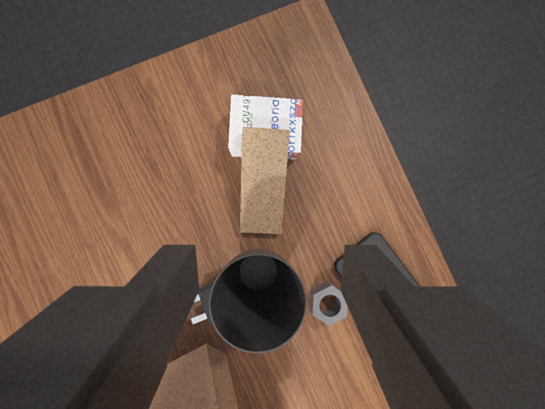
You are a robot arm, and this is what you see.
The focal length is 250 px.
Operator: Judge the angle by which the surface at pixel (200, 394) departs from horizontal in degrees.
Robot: 43
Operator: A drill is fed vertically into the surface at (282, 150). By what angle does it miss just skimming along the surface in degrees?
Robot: 68
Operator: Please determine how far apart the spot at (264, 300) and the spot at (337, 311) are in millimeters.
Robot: 85
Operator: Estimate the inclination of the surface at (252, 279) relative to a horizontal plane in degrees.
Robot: 0
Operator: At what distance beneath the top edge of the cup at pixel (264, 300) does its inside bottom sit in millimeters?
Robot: 108
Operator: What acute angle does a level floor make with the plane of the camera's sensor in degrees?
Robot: 4
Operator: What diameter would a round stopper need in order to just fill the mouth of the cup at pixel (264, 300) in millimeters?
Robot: 70
